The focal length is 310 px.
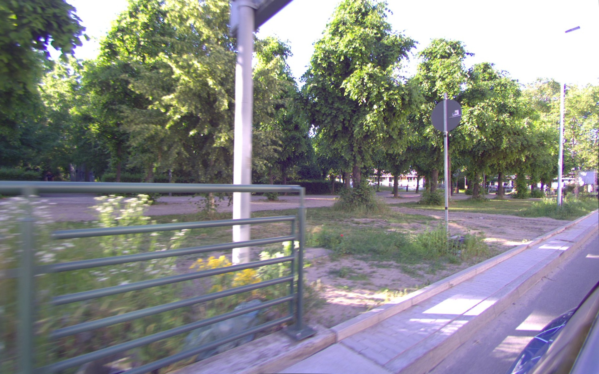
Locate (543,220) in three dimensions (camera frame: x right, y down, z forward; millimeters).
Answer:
(9556, 1367, 11923)

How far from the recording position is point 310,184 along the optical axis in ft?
123

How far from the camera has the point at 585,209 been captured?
1495cm

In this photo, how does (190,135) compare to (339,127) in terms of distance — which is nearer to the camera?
(190,135)

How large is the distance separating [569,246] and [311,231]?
230 inches

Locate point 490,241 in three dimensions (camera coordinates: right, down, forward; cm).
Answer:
(447, 129, 709)

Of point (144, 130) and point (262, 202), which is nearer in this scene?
point (144, 130)

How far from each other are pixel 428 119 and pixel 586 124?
4813 centimetres

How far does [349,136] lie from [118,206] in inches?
422

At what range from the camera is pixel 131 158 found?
9856mm

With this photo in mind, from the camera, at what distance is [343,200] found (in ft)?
45.5

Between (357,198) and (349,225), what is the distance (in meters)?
4.78

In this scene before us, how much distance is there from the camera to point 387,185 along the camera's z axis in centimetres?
6904

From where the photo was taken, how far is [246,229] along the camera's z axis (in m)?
7.76

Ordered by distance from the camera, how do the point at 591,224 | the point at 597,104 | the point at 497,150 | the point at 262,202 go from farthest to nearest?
the point at 597,104 → the point at 497,150 → the point at 262,202 → the point at 591,224

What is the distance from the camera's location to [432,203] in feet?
59.9

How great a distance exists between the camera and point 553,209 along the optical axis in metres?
14.2

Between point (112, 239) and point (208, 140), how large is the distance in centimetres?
373

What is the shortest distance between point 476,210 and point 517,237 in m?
7.78

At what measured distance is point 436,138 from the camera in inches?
665

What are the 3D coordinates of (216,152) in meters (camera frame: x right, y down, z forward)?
(-2.25, -0.85, 8.86)

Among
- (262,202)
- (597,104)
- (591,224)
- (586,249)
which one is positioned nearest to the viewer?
(586,249)

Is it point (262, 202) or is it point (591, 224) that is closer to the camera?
point (591, 224)
